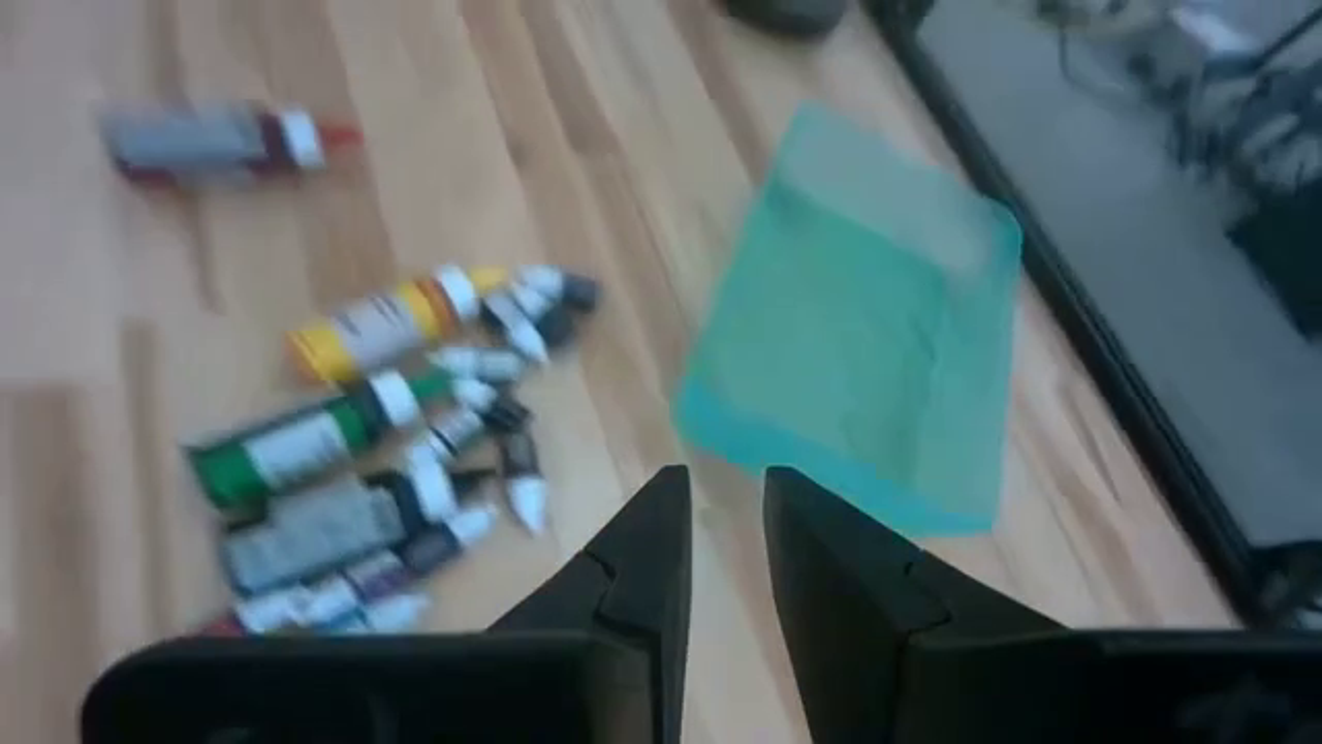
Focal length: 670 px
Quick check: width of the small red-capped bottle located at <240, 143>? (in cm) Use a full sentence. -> The small red-capped bottle located at <240, 143> has a width of 3.9 cm.
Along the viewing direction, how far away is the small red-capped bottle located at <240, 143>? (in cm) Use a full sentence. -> Relative to the camera, the small red-capped bottle located at <240, 143> sits at a depth of 36.0 cm.
